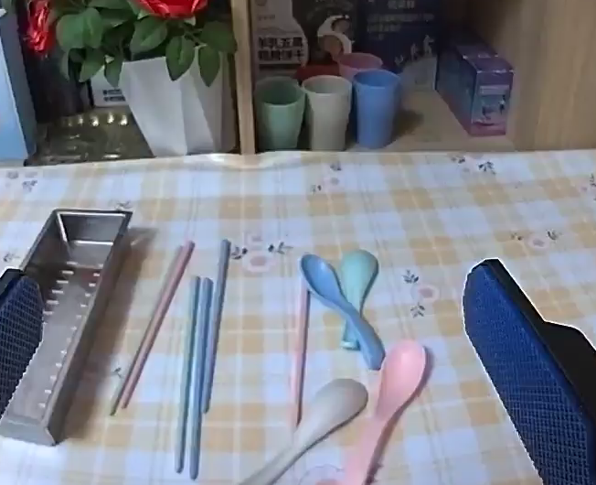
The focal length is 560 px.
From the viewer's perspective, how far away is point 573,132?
29.58 inches

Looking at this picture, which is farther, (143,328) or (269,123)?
(269,123)

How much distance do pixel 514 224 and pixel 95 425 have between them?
494mm

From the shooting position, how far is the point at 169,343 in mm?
500

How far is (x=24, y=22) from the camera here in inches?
30.75

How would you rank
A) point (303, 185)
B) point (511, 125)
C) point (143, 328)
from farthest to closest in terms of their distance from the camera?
point (511, 125), point (303, 185), point (143, 328)

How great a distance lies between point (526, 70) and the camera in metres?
0.757

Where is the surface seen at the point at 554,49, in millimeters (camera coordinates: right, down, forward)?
(352, -242, 676)

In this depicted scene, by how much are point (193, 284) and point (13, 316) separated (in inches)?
18.53

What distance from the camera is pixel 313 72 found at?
854 mm

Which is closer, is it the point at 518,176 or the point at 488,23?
the point at 518,176

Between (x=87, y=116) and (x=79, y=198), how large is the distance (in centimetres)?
30.5

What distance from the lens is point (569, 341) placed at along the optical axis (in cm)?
8.8

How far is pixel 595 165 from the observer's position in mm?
729

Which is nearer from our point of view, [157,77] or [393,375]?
[393,375]

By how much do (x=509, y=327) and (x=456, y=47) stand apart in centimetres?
86.4

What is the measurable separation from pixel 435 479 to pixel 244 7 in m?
0.527

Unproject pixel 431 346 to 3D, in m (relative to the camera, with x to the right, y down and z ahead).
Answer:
(0.119, 0.095, 0.492)

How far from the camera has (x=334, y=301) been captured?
531mm

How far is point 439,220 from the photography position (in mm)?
648

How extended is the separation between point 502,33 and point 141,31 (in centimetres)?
56.8

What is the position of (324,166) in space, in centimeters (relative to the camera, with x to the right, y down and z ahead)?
(3.5, -9.9, 73.4)

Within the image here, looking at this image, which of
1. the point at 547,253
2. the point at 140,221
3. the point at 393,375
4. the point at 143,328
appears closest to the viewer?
the point at 393,375
